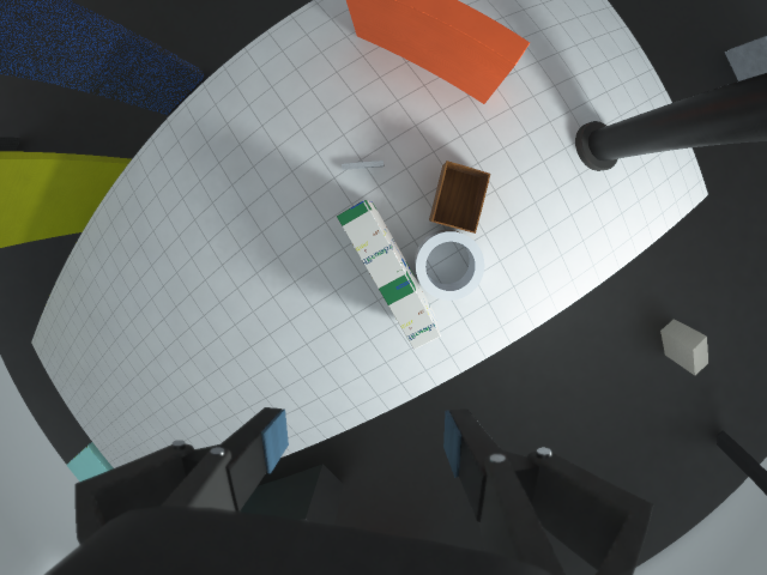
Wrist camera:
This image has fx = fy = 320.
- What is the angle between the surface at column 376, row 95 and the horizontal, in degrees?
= 0
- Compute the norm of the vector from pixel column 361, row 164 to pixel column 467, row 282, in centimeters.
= 24.9
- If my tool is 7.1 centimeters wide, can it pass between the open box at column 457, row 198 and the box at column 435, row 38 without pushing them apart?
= yes
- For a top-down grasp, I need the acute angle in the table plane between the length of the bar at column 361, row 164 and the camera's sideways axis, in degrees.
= 3
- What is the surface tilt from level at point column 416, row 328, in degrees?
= 0
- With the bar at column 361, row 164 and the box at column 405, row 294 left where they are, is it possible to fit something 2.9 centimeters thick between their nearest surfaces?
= yes
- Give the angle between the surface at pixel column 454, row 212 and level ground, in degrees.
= 0
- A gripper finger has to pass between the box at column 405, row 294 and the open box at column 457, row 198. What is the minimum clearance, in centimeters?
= 6.4
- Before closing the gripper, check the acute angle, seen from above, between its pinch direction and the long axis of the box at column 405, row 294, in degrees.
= 61
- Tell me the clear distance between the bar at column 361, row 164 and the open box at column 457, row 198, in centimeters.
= 9.1
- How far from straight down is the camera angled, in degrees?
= 14
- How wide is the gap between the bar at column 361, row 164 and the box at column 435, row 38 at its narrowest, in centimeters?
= 17.6
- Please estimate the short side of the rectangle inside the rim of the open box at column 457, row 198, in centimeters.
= 6.3
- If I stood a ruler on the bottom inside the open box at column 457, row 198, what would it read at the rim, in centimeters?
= 5.2
